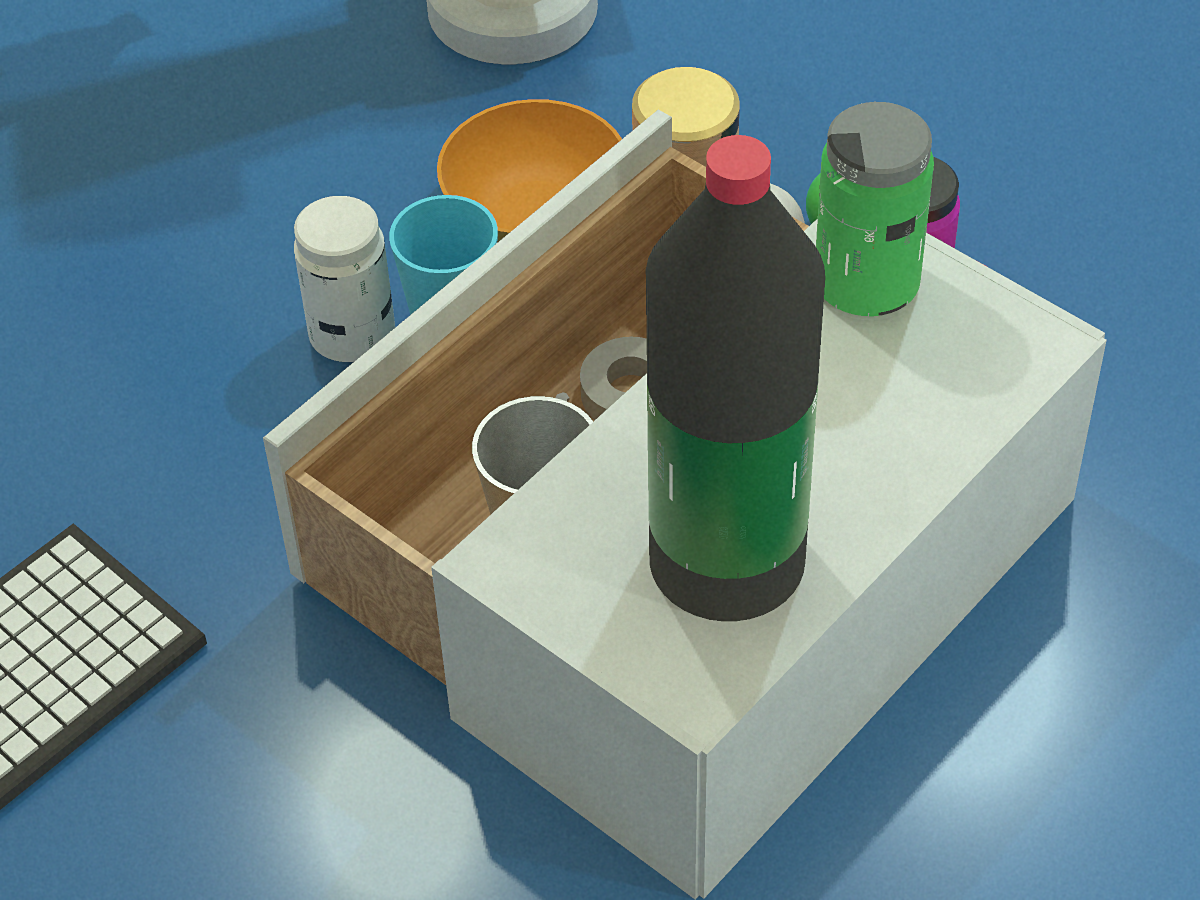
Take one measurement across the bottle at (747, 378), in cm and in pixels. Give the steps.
Real span ≈ 8.5 cm
Edges: (647, 378), (817, 378)
Apparent span = 817 − 647 = 170 px
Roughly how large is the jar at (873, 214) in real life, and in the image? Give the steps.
Real span ≈ 13.2 cm
Edges: (867, 315), (881, 102)
Apparent span = √((881 − 867)² + (315 − 102)²) = 213 px
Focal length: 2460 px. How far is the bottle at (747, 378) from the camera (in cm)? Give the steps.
Depth = focal length × real span ÷ apparent span = 2460 × 8.5 ÷ 170 = 123.0 cm
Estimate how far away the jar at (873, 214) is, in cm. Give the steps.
Depth = focal length × real span ÷ apparent span = 2460 × 13.2 ÷ 213 = 152.5 cm
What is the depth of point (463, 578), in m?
1.38
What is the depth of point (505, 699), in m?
1.43
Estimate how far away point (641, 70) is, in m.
1.87
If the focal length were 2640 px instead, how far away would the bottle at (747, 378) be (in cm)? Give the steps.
Depth = focal length × real span ÷ apparent span = 2640 × 8.5 ÷ 170 = 132.0 cm
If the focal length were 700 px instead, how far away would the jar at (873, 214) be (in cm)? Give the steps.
Depth = focal length × real span ÷ apparent span = 700 × 13.2 ÷ 213 = 43.4 cm
